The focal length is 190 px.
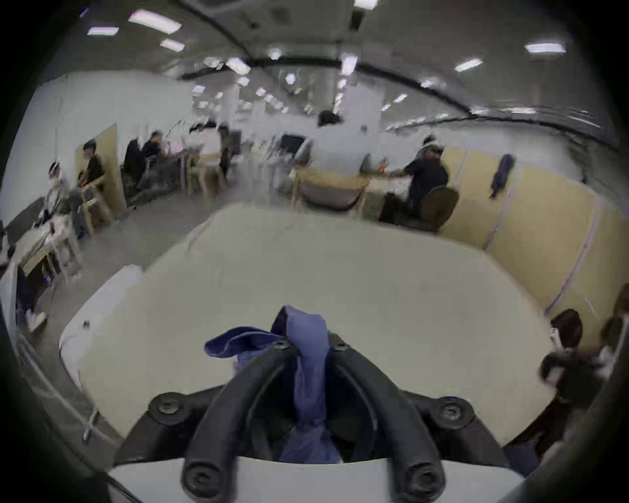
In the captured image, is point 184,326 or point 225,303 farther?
point 225,303

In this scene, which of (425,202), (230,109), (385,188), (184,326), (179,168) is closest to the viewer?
(184,326)

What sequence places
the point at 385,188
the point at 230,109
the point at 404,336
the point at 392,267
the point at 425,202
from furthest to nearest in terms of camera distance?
the point at 230,109
the point at 385,188
the point at 425,202
the point at 392,267
the point at 404,336

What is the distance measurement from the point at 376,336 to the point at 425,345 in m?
0.145

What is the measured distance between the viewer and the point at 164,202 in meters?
2.359

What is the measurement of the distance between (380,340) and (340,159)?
97.6cm

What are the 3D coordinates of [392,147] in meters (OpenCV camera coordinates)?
(2.768, -3.741, 5.566)

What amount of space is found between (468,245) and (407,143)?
571.2 centimetres

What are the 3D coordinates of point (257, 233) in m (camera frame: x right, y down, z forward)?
(-0.248, -0.081, 0.775)

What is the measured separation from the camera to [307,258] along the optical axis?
670mm

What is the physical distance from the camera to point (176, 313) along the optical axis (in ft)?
1.264

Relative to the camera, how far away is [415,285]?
0.609 metres

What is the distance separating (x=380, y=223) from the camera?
209.7 centimetres

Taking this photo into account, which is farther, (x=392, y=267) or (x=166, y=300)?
(x=392, y=267)

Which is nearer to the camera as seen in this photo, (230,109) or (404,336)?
(404,336)

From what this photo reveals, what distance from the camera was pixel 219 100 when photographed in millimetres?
4791

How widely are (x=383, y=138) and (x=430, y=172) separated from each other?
17.667 ft

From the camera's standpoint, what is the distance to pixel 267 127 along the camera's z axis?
5897mm

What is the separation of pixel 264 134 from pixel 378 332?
24.888 ft

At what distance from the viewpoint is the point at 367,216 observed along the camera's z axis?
208.6 centimetres

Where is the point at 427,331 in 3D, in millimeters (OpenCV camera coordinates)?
(322, 226, 440)

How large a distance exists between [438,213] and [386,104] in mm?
6204

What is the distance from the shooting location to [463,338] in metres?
0.411
